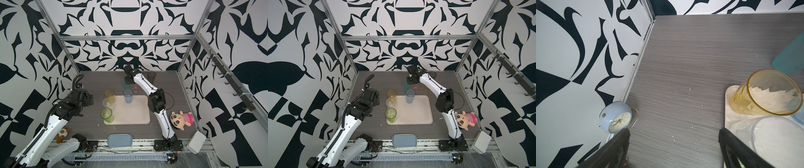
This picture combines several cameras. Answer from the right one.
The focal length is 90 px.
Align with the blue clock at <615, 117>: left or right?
left

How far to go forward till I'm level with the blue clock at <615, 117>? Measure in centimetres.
13.3

